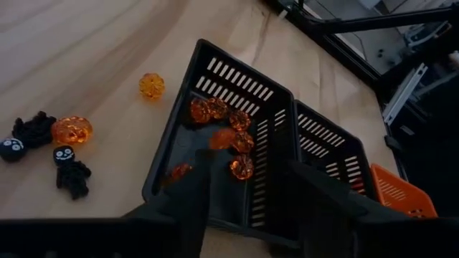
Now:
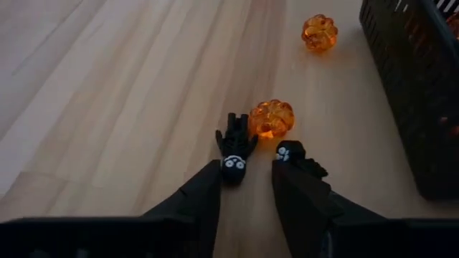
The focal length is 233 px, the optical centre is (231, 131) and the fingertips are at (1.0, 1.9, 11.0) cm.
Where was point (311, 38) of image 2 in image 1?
[142, 86]
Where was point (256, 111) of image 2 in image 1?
[63, 119]
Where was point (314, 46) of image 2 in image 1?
[143, 92]
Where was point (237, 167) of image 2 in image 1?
[12, 148]
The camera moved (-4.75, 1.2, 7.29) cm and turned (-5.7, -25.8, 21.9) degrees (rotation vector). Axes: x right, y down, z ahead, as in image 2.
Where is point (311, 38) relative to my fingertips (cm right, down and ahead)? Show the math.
In image 1: (142, 86)
Lens distortion: small
With the camera's turn undone = (142, 86) rotated by (5.7, 25.8, -21.9) degrees = (234, 81)
Disparity in x = 234 - 311 = -77 px
Pixels from centre = 234 - 231 = 3 px
Depth = (focal length * move right - pixels from centre * move ahead) / disparity = (233 * (-4.75) - 3 * 7.29) / (-77) = (-1106.75 - 21.87) / (-77) = -1128.62 / (-77) = 14.7 cm
Right of the camera = (x - centre x) * depth / focal length = (311 - 231) * 14.7 / 233 = 5.0 cm
Down from the camera = (y - centre y) * depth / focal length = (38 - 131) * 14.7 / 233 = -5.9 cm
Offset = (right, down, depth) - fingertips = (5.0, -5.9, 14.7) - (1.0, 1.9, 11.0) = (4.0, -7.8, 3.7) cm
Is that point where the fingertips would close? no
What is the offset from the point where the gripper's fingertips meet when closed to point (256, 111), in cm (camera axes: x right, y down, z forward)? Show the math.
In image 1: (63, 119)
Lens distortion: small
With the camera's turn undone = (63, 119) rotated by (5.7, 25.8, -21.9) degrees = (190, 135)
Disparity in x = 190 - 256 = -66 px
Pixels from centre = 190 - 231 = -41 px
Depth = (focal length * move right - pixels from centre * move ahead) / disparity = (233 * (-4.75) - (-41) * 7.29) / (-66) = (-1106.75 - (-298.89)) / (-66) = -807.86 / (-66) = 12.2 cm
Right of the camera = (x - centre x) * depth / focal length = (256 - 231) * 12.2 / 233 = 1.3 cm
Down from the camera = (y - centre y) * depth / focal length = (111 - 131) * 12.2 / 233 = -1.0 cm
Offset = (right, down, depth) - fingertips = (1.3, -1.0, 12.2) - (1.0, 1.9, 11.0) = (0.3, -2.9, 1.2) cm
Is that point where the fingertips would close? no
